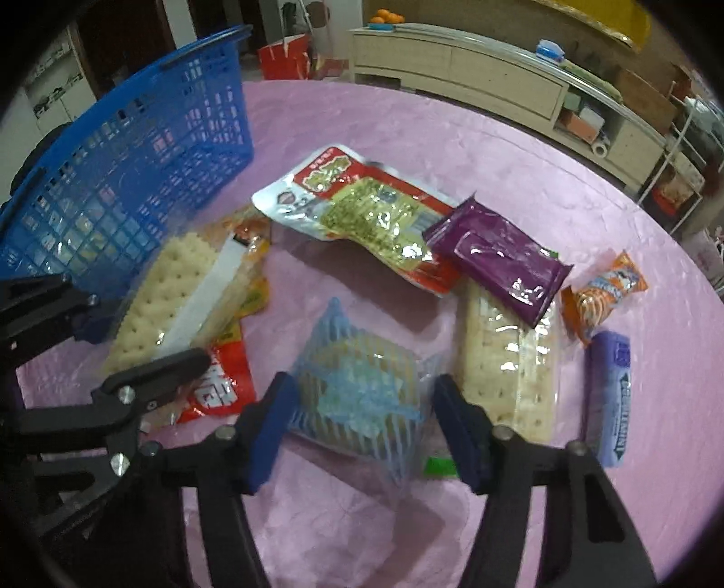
**Which sits further from the lens, the spot at 497,285 or the spot at 412,170? Use a full sentence.**
Of the spot at 412,170 and the spot at 497,285, the more remote from the camera is the spot at 412,170.

**How much further from the camera does the spot at 445,116 appear to be than the spot at 273,349, in cm? Use a full sentence.**
The distance from the camera to the spot at 445,116 minus the distance to the spot at 273,349 comes out to 10.3 cm.

**Distance of the spot at 383,229 from the lens, in cm? Use a full sentence.**
The estimated depth of the spot at 383,229 from the camera is 16.0 cm.

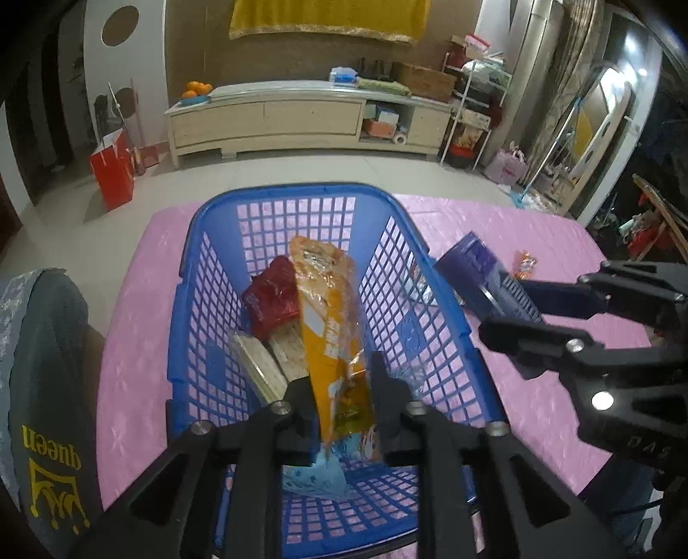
**Which sits further from the lens, the spot at 224,148 or the spot at 470,164? Use a full sentence.**
Of the spot at 470,164 and the spot at 224,148, the more remote from the camera is the spot at 470,164.

**How much further from the camera does the spot at 434,138 appear to be than the spot at 268,193, in cm? Use a full sentence.**
The distance from the camera to the spot at 434,138 minus the distance to the spot at 268,193 comes out to 126.3 cm.

**Distance of the spot at 465,219 from the lens, in cm? Use a full sentence.**
The estimated depth of the spot at 465,219 from the camera is 45.3 cm.

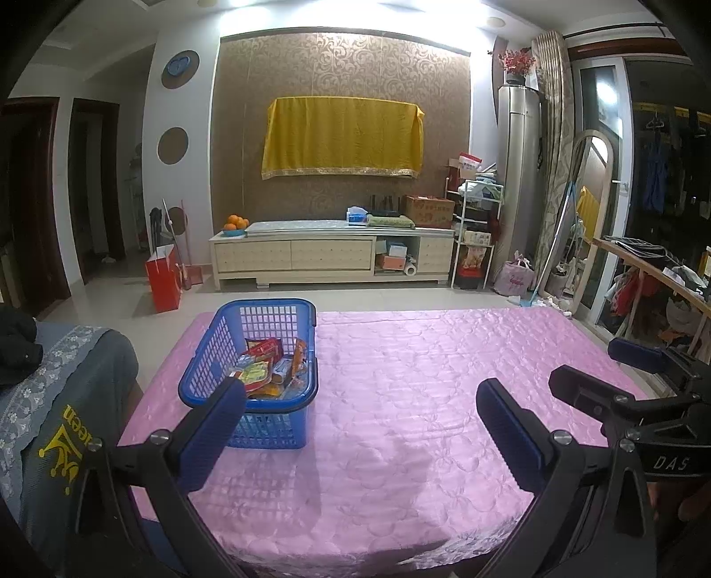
**Which sits further from the lens, the spot at 515,306 or the spot at 306,449? Use a full sentence.**
Of the spot at 306,449 and the spot at 515,306, the more remote from the camera is the spot at 515,306.

**Distance of the spot at 260,261 from the lens, in cm? Use a full sentence.**
The estimated depth of the spot at 260,261 from the camera is 173.2 cm.

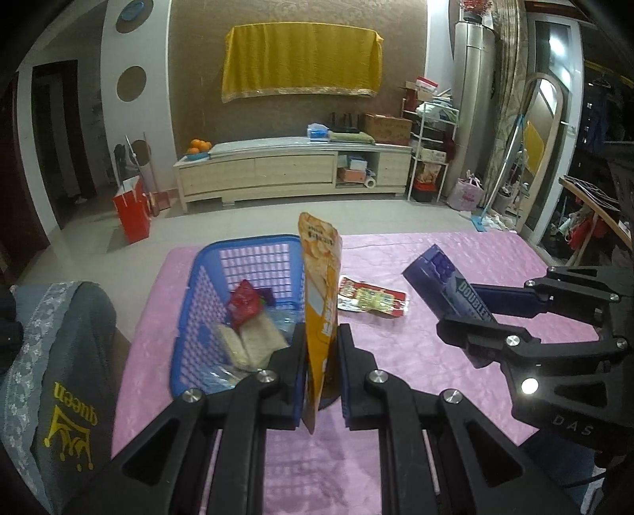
**Which sits further from the lens, the spot at 253,71 or the spot at 439,271? Use a full sentence.**
Of the spot at 439,271 and the spot at 253,71, the more remote from the camera is the spot at 253,71.

**Distance of the spot at 122,197 from the lens, in cm? Use a full sentence.**
The estimated depth of the spot at 122,197 from the camera is 106.9 cm.

